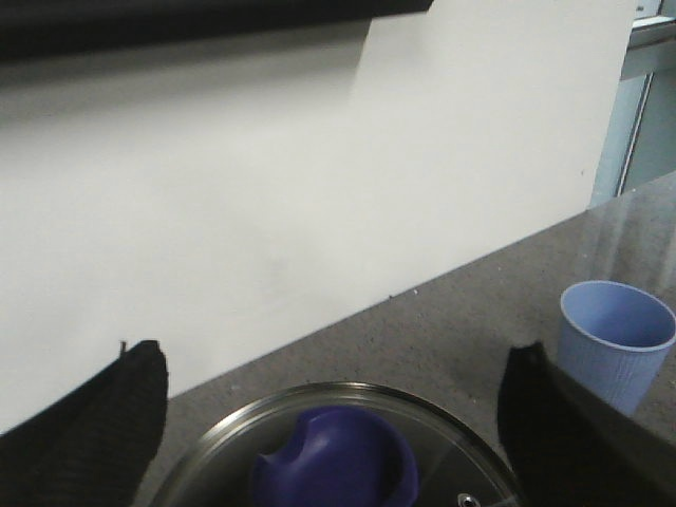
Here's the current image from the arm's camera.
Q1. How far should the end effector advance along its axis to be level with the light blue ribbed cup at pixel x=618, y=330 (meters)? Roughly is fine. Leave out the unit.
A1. 0.28

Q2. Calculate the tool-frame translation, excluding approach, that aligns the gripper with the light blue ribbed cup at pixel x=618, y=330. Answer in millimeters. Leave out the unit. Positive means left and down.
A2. [-234, 155]

